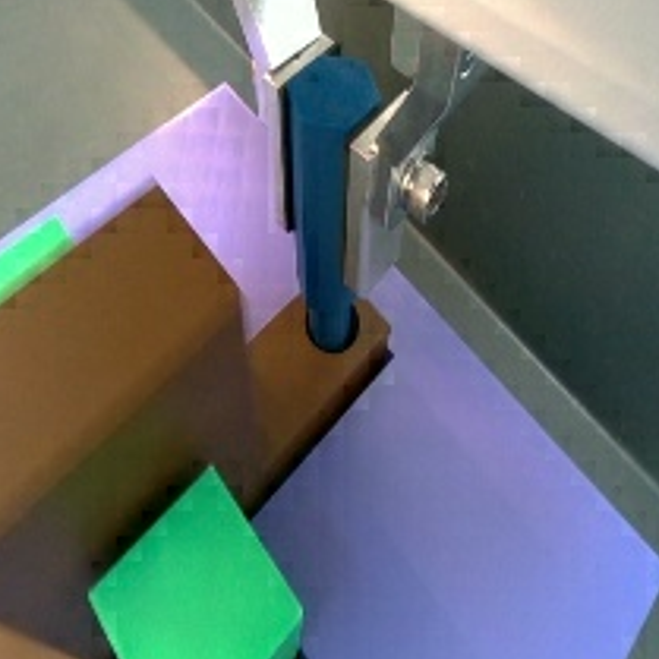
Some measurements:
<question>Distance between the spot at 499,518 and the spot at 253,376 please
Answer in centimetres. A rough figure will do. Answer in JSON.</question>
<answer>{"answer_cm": 9}</answer>
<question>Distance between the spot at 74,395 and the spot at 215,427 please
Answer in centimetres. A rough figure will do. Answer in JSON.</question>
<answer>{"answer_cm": 3}</answer>
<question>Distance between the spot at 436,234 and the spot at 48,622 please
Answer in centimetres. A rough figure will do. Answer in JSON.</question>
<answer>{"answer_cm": 23}</answer>
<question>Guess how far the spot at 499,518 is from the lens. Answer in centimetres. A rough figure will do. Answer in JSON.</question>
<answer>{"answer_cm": 16}</answer>
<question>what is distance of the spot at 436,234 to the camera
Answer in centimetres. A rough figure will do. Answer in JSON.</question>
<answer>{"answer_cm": 27}</answer>
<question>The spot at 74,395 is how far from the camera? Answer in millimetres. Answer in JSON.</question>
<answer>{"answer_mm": 81}</answer>
